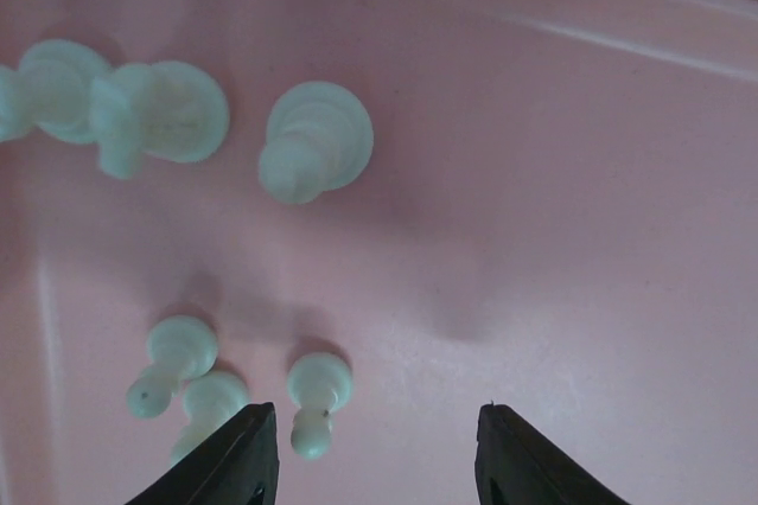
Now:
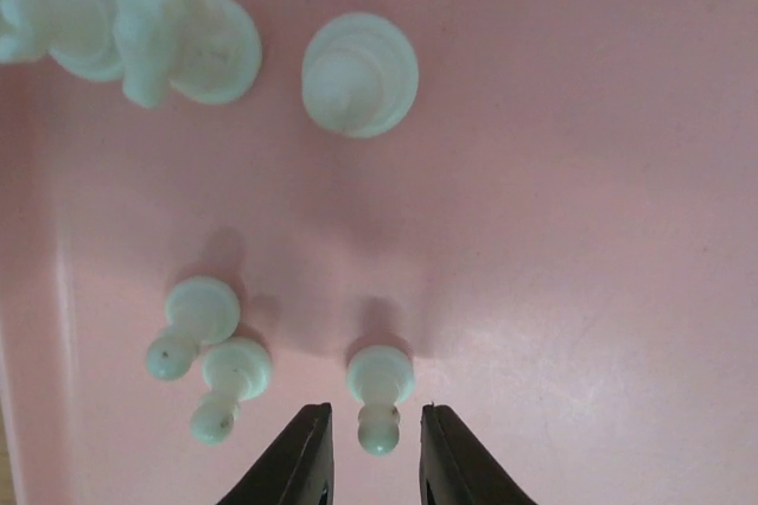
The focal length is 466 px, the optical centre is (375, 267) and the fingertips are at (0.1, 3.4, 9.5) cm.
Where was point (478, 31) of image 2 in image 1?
[427, 93]
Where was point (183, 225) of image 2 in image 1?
[161, 269]
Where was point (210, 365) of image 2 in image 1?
[190, 398]
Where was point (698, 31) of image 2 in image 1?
[625, 90]
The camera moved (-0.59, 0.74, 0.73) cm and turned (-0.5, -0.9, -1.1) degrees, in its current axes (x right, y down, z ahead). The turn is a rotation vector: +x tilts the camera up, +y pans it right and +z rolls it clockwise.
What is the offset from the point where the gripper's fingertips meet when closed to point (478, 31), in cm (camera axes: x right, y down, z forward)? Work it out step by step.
Same point in image 1: (427, 93)
Lens distortion: small
With the camera's turn undone = (427, 93) rotated by (0.5, 0.9, 1.1) degrees = (438, 89)
Shift in y = 89 - 31 = 58 px
Pixels from centre = 89 - 267 = -178 px
Depth = (focal length * move down - pixels from centre * move ahead) / shift = (466 * 0.74 - (-178) * 0.73) / 58 = (344.84 - (-129.94)) / 58 = 474.78 / 58 = 8.2 cm
Right of the camera = (x - centre x) * depth / focal length = (478 - 375) * 8.2 / 466 = 1.8 cm
Down from the camera = (y - centre y) * depth / focal length = (31 - 267) * 8.2 / 466 = -4.2 cm
Offset = (right, down, depth) - fingertips = (1.8, -4.2, 8.2) - (0.1, 3.4, 9.5) = (1.7, -7.6, -1.3) cm
Between the fingers? no
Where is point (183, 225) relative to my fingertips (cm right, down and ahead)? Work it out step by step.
Same point in image 1: (161, 269)
Lens distortion: small
With the camera's turn undone = (161, 269) rotated by (0.5, 0.9, 1.1) degrees = (170, 261)
Shift in y = 261 - 225 = 36 px
Pixels from centre = 261 - 267 = -6 px
Depth = (focal length * move down - pixels from centre * move ahead) / shift = (466 * 0.74 - (-6) * 0.73) / 36 = (344.84 - (-4.38)) / 36 = 349.22 / 36 = 9.7 cm
Right of the camera = (x - centre x) * depth / focal length = (183 - 375) * 9.7 / 466 = -4.0 cm
Down from the camera = (y - centre y) * depth / focal length = (225 - 267) * 9.7 / 466 = -0.9 cm
Offset = (right, down, depth) - fingertips = (-4.0, -0.9, 9.7) - (0.1, 3.4, 9.5) = (-4.1, -4.3, 0.2) cm
Between the fingers? no
